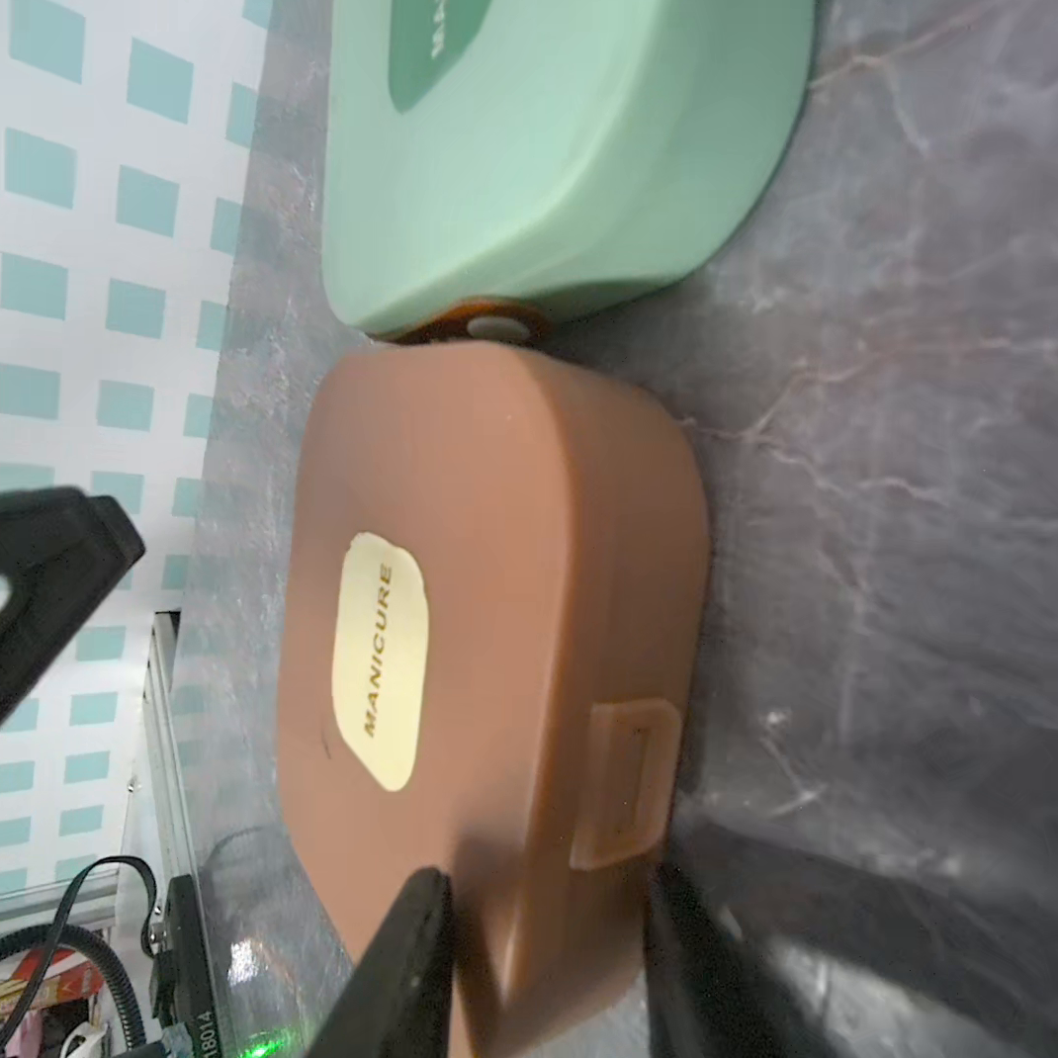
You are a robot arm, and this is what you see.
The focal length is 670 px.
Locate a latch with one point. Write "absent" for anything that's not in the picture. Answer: (x=630, y=779)
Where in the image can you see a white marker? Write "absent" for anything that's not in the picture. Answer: absent
